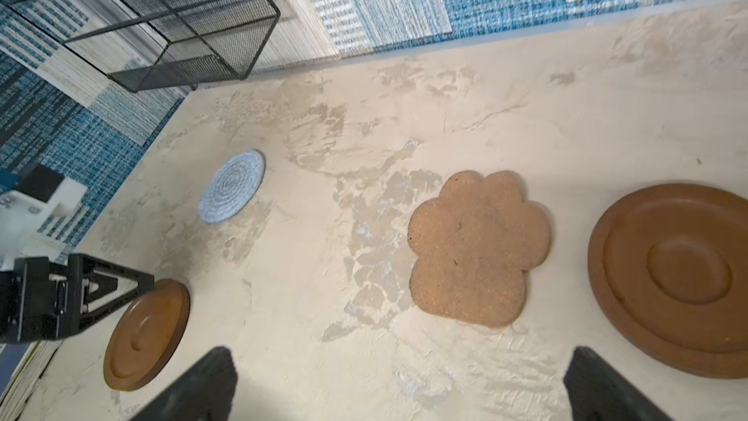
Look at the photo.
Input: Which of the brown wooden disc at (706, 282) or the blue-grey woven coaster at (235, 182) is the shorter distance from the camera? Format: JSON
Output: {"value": "brown wooden disc"}
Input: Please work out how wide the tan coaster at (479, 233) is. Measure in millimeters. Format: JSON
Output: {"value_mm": 109}
